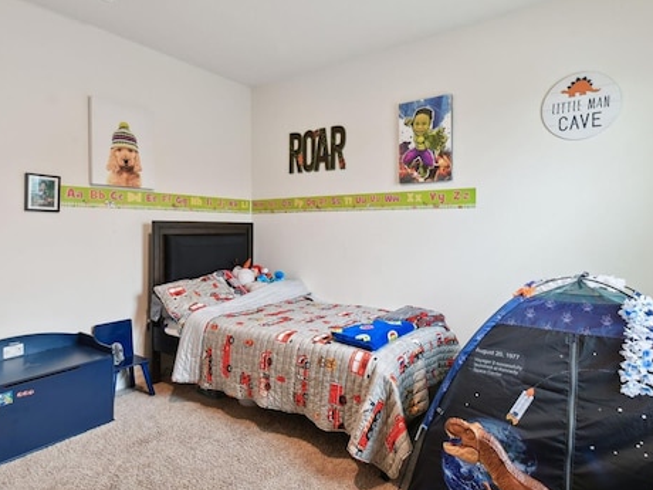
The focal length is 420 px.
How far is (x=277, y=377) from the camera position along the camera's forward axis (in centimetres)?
249

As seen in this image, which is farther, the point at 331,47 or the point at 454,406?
the point at 331,47

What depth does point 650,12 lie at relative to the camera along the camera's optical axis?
7.54 ft

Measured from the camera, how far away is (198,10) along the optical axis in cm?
263

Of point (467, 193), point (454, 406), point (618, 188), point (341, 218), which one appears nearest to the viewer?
point (454, 406)

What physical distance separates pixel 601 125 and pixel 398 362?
71.3 inches

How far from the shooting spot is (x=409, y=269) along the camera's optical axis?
3.18 metres

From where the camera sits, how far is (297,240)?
12.4 ft

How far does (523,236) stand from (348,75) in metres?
1.87

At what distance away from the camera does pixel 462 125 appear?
2.92 m

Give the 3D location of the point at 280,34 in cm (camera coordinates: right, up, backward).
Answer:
(-33, 151, -297)

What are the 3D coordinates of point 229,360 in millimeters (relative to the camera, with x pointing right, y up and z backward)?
(-617, -727, -2703)

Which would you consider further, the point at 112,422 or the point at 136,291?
the point at 136,291

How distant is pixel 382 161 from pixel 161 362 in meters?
2.35

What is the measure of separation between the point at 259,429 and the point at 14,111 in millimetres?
2391

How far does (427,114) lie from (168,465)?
271cm

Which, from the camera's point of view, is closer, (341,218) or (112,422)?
(112,422)

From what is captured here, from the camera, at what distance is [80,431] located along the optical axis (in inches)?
95.9

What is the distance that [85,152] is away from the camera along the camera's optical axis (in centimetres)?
285

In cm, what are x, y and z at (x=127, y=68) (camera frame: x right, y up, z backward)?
(-147, 130, -306)

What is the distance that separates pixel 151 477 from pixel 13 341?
124 cm

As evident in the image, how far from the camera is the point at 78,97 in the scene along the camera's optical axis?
2802 millimetres

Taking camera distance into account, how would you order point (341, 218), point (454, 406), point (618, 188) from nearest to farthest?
point (454, 406), point (618, 188), point (341, 218)
